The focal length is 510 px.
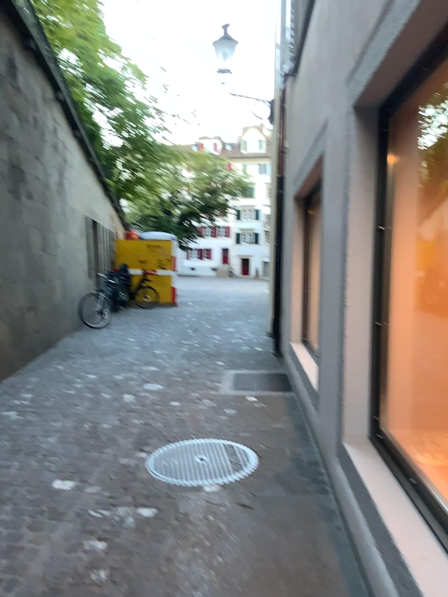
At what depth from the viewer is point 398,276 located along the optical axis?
2598 mm

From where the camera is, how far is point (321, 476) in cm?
305

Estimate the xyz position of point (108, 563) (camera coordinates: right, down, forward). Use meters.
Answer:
(-0.50, 1.14, 2.22)

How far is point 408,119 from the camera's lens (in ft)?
8.36

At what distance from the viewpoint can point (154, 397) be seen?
4.90 metres

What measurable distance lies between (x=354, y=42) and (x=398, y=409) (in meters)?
1.83

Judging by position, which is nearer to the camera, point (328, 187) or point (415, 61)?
point (415, 61)

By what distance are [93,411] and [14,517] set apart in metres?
1.79

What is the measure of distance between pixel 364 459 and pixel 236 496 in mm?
790

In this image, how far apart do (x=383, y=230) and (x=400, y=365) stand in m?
0.70

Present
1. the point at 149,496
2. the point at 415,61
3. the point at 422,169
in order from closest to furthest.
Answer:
1. the point at 415,61
2. the point at 422,169
3. the point at 149,496

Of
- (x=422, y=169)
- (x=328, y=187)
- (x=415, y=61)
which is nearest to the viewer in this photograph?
(x=415, y=61)

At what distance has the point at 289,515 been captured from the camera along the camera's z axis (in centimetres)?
262

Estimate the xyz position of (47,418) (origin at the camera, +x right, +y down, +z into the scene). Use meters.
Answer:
(-1.41, 0.96, 4.11)

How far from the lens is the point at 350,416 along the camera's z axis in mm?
2691

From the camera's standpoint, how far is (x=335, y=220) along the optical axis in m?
2.93

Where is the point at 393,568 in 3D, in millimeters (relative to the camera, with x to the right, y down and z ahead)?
(562, 897, 1721)

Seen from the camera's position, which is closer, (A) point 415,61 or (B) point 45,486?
(A) point 415,61

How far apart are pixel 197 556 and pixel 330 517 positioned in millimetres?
717

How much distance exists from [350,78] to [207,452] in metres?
2.45

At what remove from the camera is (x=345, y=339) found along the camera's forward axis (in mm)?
2687

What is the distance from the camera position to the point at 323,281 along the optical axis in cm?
323

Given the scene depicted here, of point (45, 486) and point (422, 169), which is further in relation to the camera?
point (45, 486)
